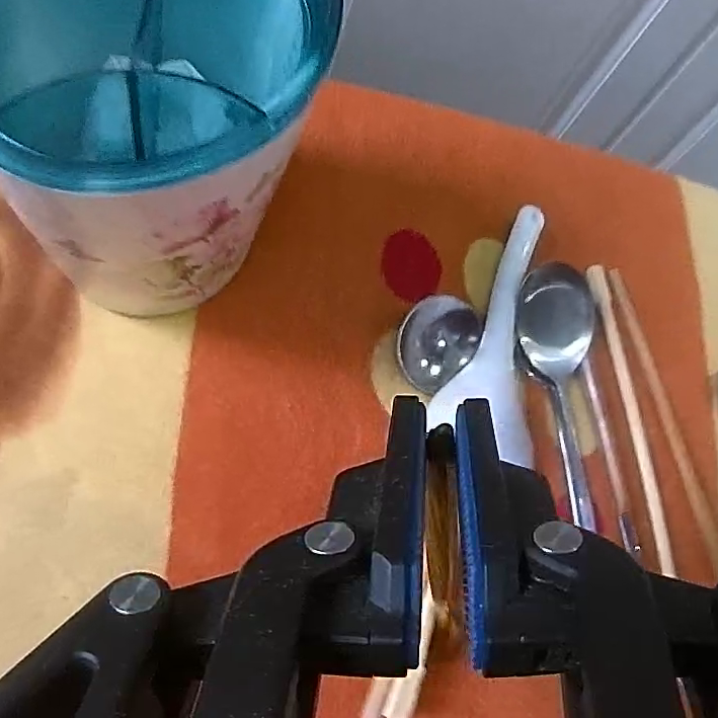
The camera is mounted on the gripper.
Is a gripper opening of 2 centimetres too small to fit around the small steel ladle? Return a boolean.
true
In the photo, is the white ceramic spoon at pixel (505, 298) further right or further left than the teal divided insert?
right
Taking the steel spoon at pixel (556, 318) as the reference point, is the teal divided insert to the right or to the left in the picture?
left
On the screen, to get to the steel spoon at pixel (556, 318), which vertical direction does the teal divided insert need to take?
down
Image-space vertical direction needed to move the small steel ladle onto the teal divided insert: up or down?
up
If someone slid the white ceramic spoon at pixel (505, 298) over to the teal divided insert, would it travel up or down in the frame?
up
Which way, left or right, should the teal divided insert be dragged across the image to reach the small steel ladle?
right
